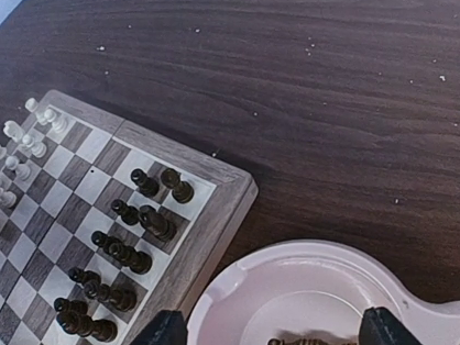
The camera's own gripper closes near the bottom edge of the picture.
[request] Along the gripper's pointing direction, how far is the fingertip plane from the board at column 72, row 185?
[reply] Estimated 19.7 cm.
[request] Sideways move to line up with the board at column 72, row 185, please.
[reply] Roughly 18.0 cm to the left.
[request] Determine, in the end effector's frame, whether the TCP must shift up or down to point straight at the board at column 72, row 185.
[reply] It's down.
